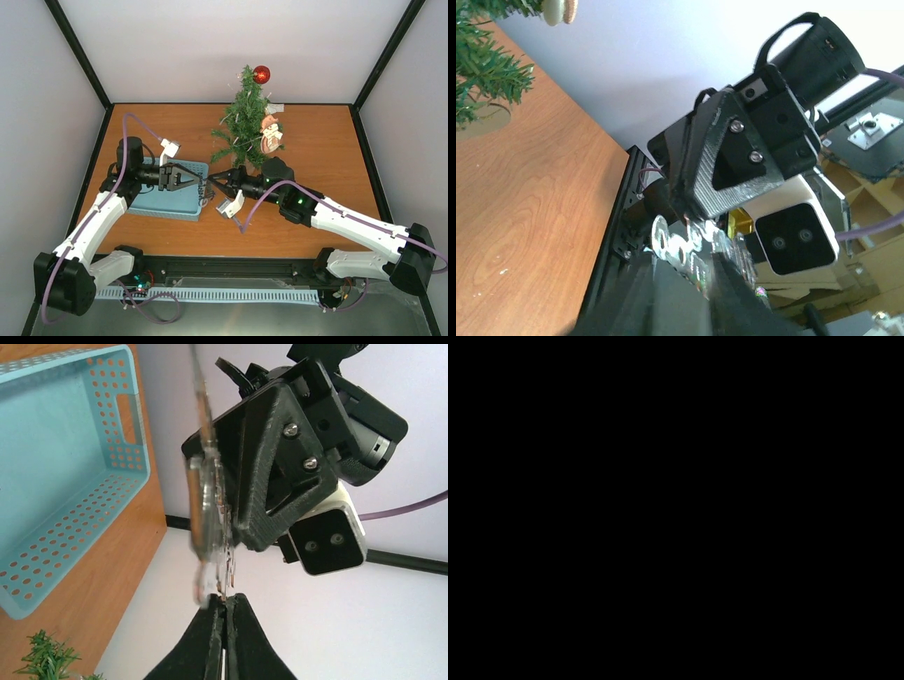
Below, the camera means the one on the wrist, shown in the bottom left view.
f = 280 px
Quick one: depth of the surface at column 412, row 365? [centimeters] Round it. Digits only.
49
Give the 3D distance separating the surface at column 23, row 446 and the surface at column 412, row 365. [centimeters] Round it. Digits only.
63
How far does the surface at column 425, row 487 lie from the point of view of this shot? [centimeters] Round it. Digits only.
64
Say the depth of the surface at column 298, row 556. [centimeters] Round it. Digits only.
20
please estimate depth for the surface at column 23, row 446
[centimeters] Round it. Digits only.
33
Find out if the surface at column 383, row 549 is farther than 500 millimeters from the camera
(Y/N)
Y
